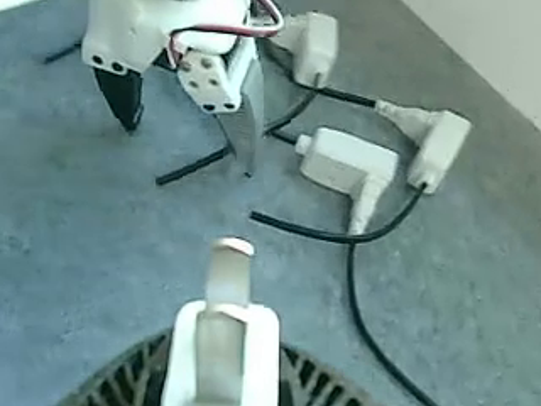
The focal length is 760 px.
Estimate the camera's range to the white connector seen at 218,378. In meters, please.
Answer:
~0.105 meters
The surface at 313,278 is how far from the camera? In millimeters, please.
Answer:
~404 millimeters
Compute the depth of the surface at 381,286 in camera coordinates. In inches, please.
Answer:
~16.3 inches
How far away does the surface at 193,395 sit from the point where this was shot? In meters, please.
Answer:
~0.107 meters
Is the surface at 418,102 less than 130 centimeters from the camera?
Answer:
yep
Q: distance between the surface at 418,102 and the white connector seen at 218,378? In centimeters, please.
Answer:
~43.2 centimeters
